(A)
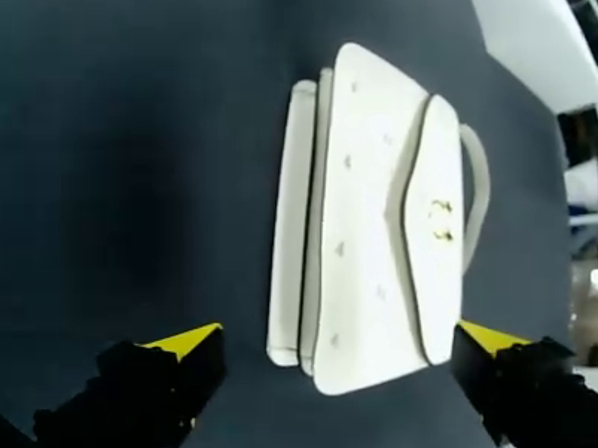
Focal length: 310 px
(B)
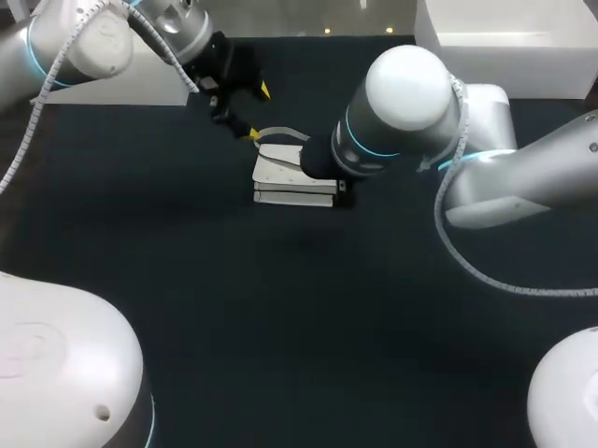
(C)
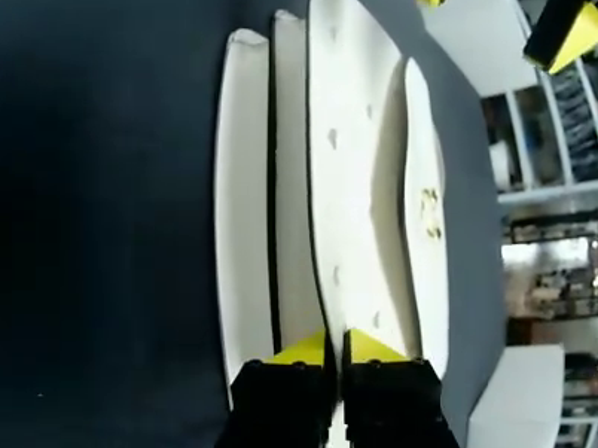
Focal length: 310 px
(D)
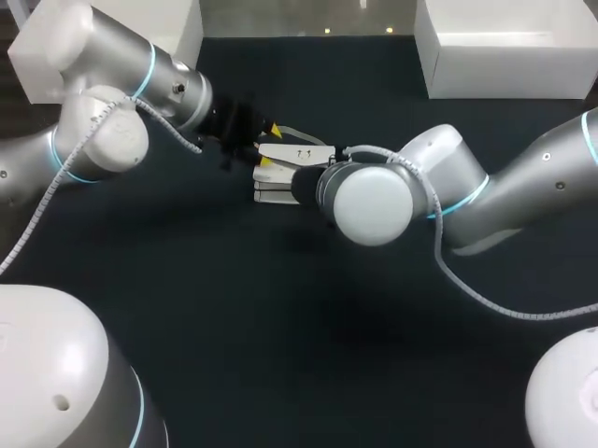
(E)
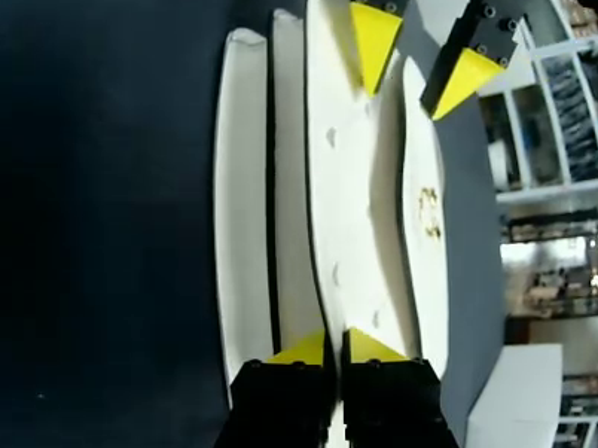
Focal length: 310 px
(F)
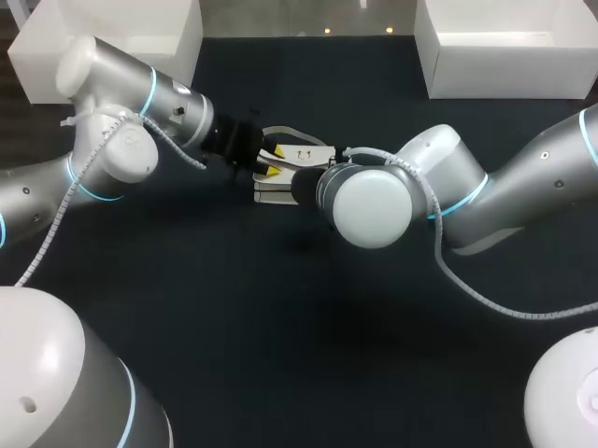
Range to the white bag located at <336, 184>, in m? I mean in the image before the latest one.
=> It's about 0.104 m away.
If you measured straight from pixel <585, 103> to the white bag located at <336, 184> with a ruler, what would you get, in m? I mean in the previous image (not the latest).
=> Just about 2.782 m.
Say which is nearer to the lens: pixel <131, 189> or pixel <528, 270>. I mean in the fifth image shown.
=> Closer: pixel <131, 189>
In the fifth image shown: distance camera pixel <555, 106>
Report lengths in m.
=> Approximately 1.767 m.
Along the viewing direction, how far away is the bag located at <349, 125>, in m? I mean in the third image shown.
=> Somewhere near 0.119 m.
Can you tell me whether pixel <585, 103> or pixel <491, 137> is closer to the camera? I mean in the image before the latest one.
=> It looks like pixel <585, 103> is nearer.
